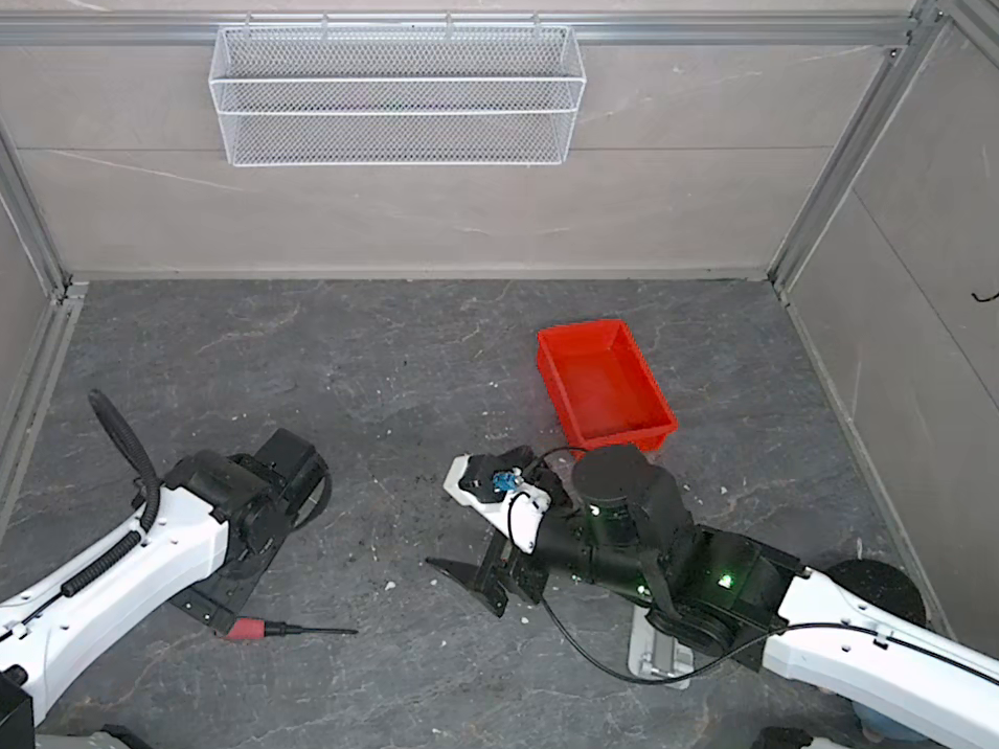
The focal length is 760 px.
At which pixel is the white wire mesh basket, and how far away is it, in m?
(490, 97), 0.913 m
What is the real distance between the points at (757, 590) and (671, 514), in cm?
7.5
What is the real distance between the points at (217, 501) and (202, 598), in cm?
21.9
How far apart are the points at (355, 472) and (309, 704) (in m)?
0.292
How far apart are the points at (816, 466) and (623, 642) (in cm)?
38.6
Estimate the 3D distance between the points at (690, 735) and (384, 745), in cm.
32.4
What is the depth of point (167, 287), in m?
1.224
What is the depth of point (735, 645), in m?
0.534
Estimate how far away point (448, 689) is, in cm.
83.4
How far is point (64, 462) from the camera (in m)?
1.020
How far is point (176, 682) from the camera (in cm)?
84.1
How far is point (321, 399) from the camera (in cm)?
109.1
